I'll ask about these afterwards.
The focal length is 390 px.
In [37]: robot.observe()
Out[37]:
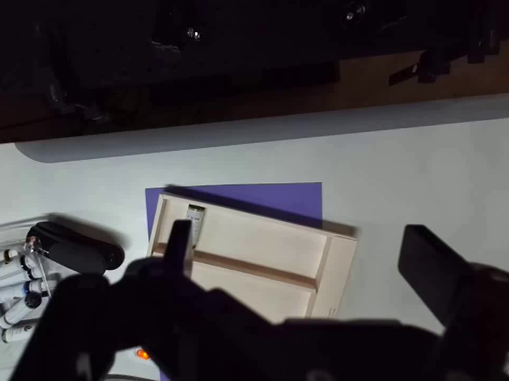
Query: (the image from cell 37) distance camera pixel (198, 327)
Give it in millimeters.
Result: 88
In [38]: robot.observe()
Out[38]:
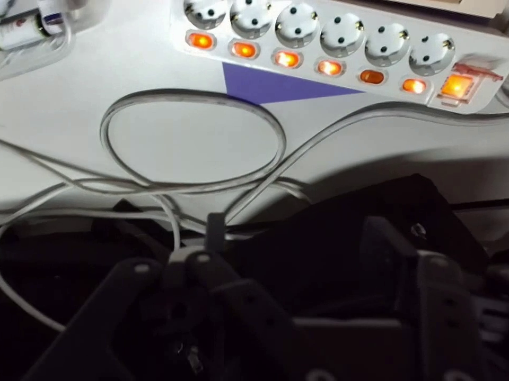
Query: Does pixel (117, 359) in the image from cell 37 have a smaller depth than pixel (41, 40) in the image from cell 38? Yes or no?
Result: No.
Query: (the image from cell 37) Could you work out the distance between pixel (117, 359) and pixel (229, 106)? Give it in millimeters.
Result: 939
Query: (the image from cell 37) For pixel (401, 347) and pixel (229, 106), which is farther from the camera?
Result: pixel (229, 106)
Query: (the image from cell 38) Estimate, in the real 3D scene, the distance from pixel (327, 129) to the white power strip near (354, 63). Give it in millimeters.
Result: 96
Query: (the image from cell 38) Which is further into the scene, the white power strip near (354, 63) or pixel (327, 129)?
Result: pixel (327, 129)
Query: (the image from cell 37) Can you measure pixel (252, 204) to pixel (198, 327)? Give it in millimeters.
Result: 480
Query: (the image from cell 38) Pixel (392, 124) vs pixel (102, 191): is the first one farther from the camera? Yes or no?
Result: No.
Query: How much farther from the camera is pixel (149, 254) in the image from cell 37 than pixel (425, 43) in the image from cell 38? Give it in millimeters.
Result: 189
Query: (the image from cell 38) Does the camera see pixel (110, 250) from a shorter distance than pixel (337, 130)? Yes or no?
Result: No.
